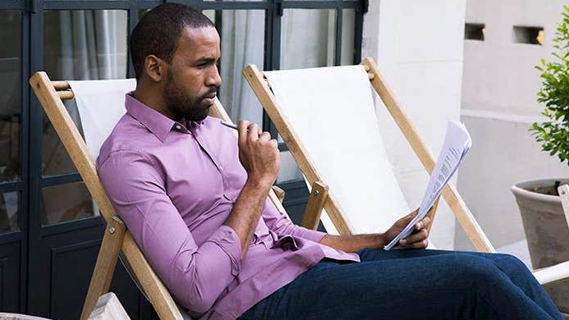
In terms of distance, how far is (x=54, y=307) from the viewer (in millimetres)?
6148

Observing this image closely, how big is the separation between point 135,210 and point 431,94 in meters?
4.36

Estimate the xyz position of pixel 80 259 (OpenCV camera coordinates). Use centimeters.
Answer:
(-72, 35, 626)

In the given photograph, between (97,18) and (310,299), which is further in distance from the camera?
(97,18)

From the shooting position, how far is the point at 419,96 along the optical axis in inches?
336

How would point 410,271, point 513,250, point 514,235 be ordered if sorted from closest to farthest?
1. point 410,271
2. point 513,250
3. point 514,235

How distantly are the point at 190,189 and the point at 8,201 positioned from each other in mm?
1371

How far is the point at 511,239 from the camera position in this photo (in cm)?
1334

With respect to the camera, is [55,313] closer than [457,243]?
Yes

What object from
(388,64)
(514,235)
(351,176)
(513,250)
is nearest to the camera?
(351,176)

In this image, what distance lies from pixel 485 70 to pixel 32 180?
8.86 metres

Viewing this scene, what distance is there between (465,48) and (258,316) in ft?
33.5

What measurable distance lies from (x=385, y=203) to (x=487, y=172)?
24.0 ft

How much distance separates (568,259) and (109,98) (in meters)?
3.15

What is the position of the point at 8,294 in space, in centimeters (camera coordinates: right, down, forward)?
(-91, 45, 590)

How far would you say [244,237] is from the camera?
455 cm

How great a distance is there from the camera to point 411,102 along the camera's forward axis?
8459 millimetres

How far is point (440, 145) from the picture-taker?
28.9ft

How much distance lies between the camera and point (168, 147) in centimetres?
472

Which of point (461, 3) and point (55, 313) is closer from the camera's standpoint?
point (55, 313)

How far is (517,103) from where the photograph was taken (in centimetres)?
1407

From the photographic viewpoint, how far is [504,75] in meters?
14.2

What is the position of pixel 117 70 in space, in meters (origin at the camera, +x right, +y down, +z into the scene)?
(-0.61, -0.33, 6.45)
